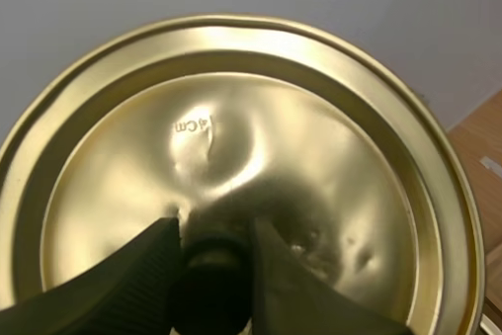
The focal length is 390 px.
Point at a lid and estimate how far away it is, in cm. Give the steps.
Position in the image: (213, 121)
Edges: (2, 149), (475, 211)
Size in the image = √((475 − 2)² + (211 − 149)²) = 477 px
Physical size ≈ 16.4 cm
Distance = focal length × physical size / size in the image = 390 × 16.4 / 477 = 13.4 cm
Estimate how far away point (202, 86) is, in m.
0.14
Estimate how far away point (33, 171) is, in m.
0.14
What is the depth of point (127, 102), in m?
0.14
